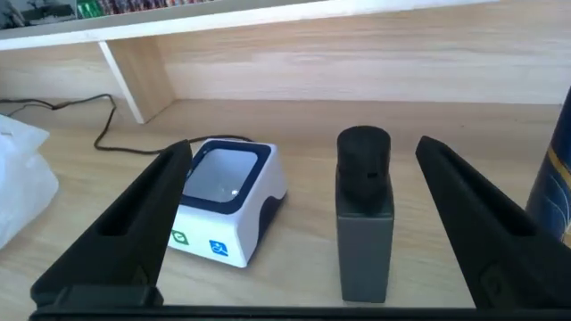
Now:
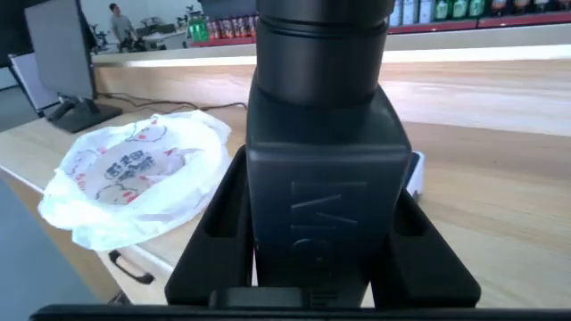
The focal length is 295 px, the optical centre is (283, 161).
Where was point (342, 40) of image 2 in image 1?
on the gripper
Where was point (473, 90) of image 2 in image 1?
[351, 57]
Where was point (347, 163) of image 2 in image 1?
on the gripper
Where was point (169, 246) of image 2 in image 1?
out of view
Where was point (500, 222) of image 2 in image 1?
hidden
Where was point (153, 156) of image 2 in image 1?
out of view
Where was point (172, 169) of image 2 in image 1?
out of view
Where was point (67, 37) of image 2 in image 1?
out of view
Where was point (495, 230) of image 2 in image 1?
hidden
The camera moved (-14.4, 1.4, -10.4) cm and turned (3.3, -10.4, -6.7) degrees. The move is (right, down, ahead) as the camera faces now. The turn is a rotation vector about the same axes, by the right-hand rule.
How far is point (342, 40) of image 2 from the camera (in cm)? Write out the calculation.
Same point in image 1: it moves with the camera, so can't triangulate
Depth by eye ≈ 6.1 cm
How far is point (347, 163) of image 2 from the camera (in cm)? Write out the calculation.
Same point in image 1: it moves with the camera, so can't triangulate
Depth by eye ≈ 6.2 cm
